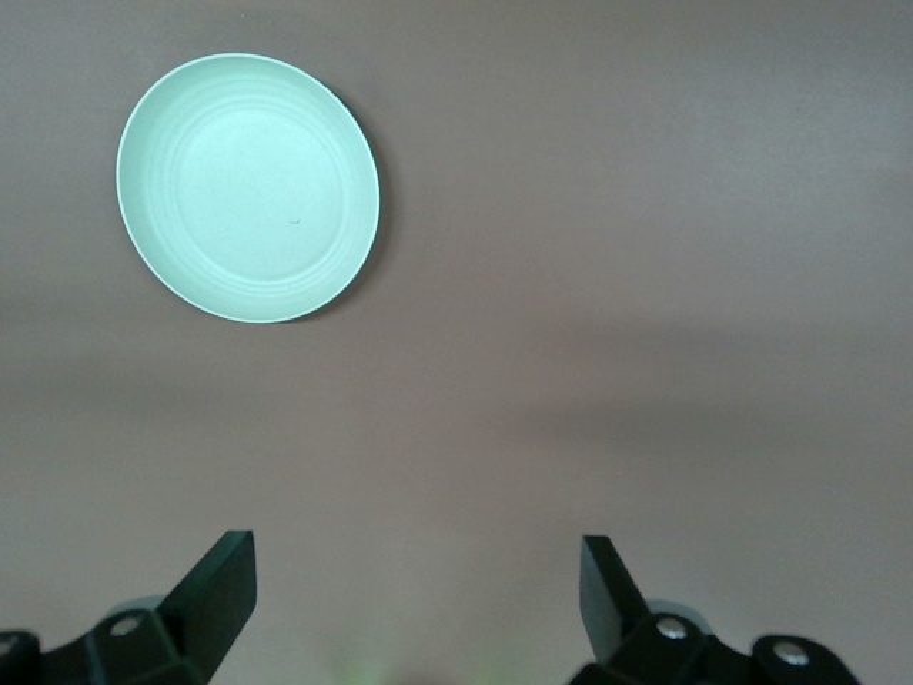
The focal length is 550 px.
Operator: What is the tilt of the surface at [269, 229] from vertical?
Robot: About 89°.
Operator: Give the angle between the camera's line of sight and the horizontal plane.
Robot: About 75°.
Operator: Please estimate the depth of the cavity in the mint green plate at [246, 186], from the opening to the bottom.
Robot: About 2.4 centimeters.
